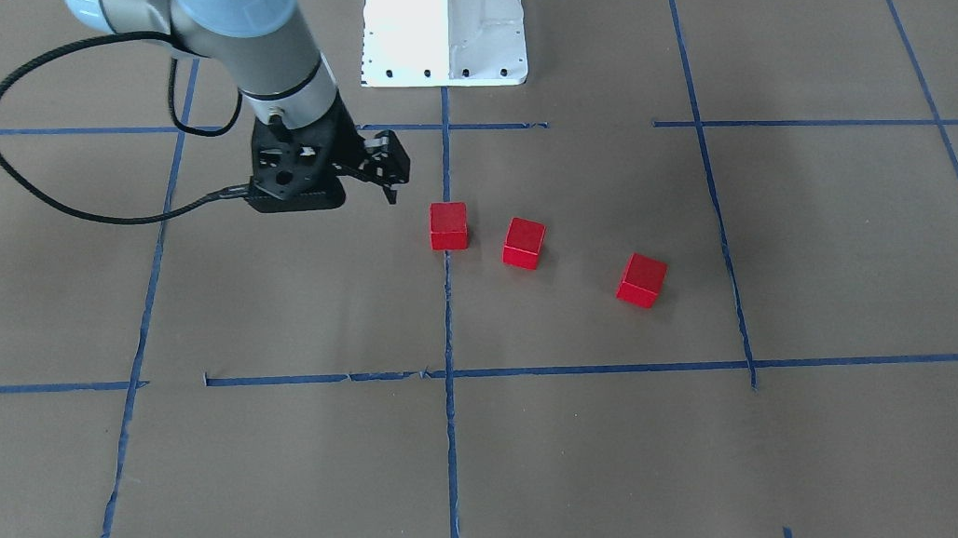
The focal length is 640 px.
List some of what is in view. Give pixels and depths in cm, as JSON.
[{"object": "torn horizontal blue tape", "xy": [277, 380], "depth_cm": 82.0}, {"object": "wrinkled vertical blue tape", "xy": [704, 157], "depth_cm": 99.7}, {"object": "short horizontal blue tape", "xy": [75, 385], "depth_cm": 80.9}, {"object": "centre vertical blue tape", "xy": [454, 494], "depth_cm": 77.6}]
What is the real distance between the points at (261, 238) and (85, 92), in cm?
39.3
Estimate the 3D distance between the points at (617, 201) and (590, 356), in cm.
25.2
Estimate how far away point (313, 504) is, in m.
0.76
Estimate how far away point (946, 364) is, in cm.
87.1
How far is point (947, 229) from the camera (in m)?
0.96
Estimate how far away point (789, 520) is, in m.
0.78
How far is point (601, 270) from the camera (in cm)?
90.8
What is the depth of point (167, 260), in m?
0.88
